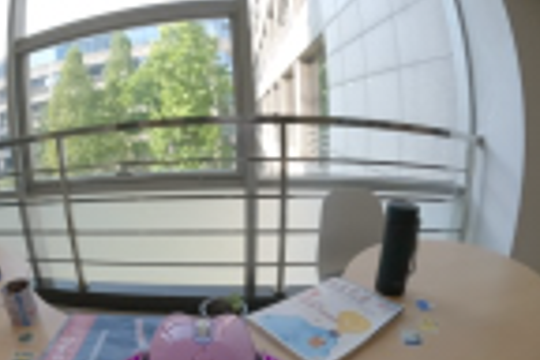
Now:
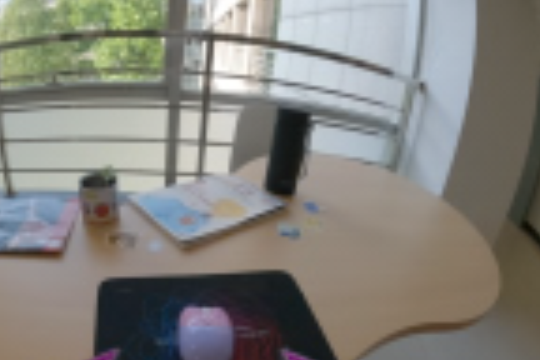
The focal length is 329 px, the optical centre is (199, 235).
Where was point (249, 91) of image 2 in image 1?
[323, 174]
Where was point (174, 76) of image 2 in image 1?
[248, 164]
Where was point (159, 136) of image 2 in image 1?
[237, 227]
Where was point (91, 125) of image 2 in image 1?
[167, 218]
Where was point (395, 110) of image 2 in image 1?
[459, 172]
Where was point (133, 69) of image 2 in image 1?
[204, 158]
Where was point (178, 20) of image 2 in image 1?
[246, 105]
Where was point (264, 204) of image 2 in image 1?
[384, 311]
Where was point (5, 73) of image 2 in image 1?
[71, 161]
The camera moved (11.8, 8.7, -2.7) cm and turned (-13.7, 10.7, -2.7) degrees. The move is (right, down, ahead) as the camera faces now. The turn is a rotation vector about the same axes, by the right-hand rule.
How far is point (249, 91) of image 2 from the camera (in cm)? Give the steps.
Match in image 1: (323, 174)
Lens distortion: too large to triangulate
Depth by eye ≈ 178.0 cm
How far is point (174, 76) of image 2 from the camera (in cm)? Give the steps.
Match in image 1: (248, 164)
Lens distortion: too large to triangulate
Depth by eye ≈ 169.0 cm
